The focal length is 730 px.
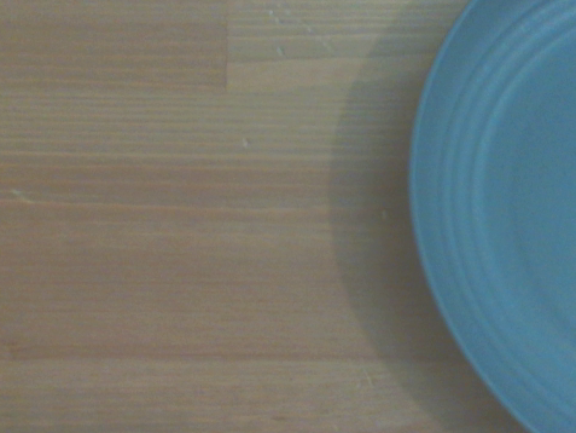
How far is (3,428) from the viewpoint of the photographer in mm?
234

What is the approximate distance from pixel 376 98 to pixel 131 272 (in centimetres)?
10.4

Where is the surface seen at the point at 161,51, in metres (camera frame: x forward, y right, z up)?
(0.258, -0.045, 0.058)

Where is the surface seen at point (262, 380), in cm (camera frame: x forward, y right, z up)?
(24.1, -0.8, -5.5)

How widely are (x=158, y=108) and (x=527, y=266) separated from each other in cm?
13.6

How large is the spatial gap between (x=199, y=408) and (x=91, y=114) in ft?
0.353

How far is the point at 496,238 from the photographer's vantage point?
0.247 meters

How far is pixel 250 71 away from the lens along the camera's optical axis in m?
0.259

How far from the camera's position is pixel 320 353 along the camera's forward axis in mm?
244

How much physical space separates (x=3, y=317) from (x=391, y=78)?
6.16 inches

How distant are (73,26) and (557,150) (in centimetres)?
17.3

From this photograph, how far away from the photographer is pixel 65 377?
238mm

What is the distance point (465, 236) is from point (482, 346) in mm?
36

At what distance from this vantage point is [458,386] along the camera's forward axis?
0.804 ft

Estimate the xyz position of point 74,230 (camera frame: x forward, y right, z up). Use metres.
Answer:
(0.246, -0.073, -0.005)

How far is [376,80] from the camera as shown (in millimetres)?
261

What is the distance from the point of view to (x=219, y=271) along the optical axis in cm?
24.7

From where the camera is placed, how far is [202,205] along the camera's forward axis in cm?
25.0
